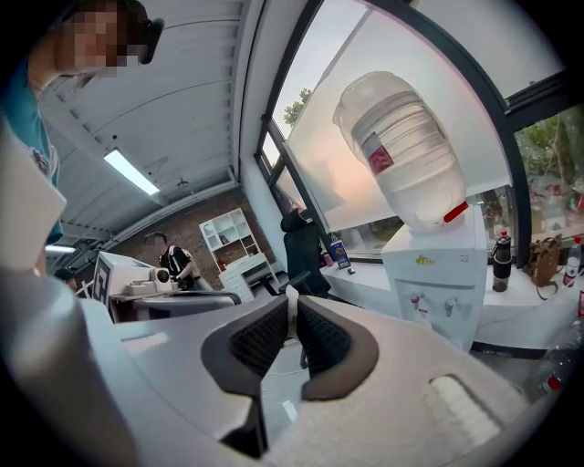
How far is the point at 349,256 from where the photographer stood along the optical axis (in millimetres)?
1461

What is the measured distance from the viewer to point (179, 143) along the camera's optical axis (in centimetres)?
145.5

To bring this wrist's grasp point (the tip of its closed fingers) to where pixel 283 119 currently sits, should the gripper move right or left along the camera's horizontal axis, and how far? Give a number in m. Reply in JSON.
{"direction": "left", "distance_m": 0.091}

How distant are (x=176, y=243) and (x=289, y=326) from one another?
3.570m

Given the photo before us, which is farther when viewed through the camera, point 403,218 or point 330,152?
point 330,152

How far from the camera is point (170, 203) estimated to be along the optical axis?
96.33 inches

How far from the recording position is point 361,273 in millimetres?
1105

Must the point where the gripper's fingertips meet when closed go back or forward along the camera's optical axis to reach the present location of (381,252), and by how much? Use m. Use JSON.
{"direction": "forward", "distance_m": 0.281}

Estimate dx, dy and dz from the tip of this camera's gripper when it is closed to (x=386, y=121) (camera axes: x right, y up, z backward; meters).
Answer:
(0.234, 0.314, -0.132)

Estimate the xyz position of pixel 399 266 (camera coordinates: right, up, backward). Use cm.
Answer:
(32.0, -10.7, -34.2)

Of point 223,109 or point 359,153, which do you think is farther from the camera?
point 223,109

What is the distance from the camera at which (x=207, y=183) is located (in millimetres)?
2746

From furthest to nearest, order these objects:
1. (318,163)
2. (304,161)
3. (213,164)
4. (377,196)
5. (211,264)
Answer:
(211,264) → (213,164) → (304,161) → (318,163) → (377,196)

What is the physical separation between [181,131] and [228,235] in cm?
210.7

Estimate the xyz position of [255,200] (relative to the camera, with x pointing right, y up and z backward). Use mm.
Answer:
(-717, 619, -2708)

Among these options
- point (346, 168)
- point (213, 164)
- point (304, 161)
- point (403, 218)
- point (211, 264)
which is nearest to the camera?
point (403, 218)

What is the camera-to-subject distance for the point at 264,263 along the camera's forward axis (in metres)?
2.803

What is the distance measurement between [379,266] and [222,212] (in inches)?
121.65

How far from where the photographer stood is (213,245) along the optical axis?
2.698 m

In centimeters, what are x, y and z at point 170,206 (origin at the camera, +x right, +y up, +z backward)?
(-259.3, 51.8, -237.3)

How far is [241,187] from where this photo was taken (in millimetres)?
3138

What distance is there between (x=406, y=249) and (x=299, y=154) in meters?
1.484

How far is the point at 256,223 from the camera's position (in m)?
3.136

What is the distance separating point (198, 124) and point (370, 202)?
2.259 m

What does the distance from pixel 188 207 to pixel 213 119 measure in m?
2.041

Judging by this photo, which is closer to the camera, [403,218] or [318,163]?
[403,218]

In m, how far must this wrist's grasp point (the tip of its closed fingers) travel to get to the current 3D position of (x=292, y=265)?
1.248
